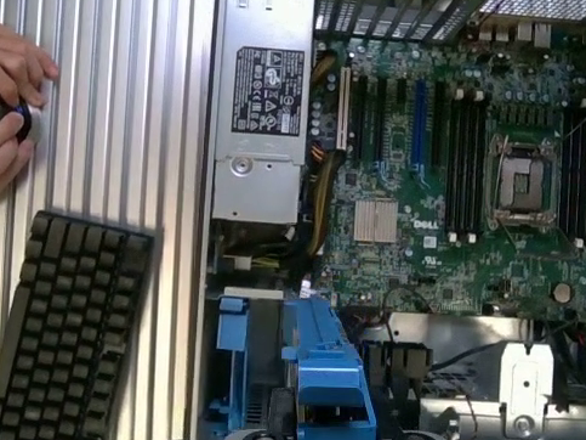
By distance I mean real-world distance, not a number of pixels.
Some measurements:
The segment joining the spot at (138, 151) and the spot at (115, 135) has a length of 30 millimeters.
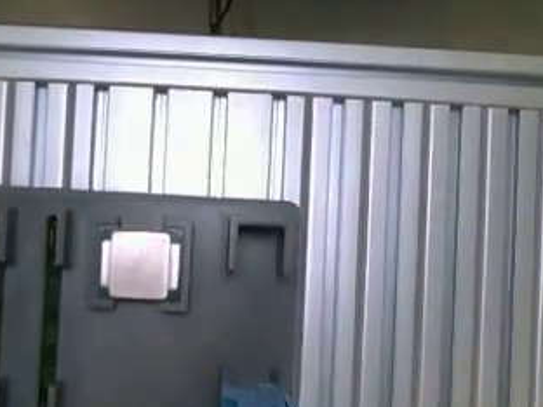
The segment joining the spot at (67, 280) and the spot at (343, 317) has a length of 182 millimeters.
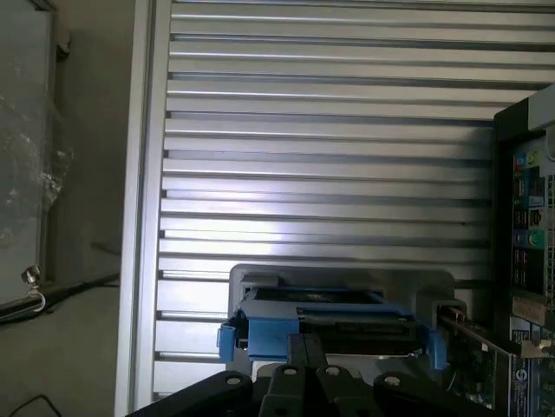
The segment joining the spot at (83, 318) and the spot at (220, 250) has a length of 1099 millimeters.
